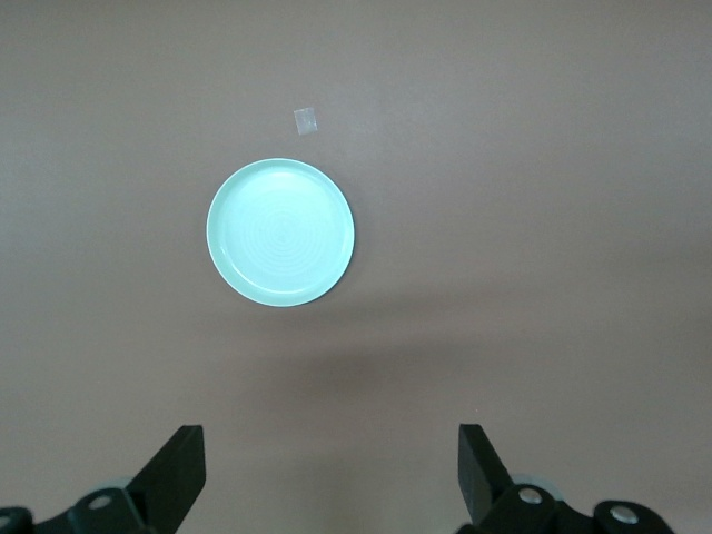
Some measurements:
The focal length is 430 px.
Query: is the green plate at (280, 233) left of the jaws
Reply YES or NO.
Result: YES
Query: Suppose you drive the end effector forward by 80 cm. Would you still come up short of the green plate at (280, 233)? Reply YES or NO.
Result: NO
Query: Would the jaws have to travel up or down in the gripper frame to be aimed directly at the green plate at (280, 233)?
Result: up
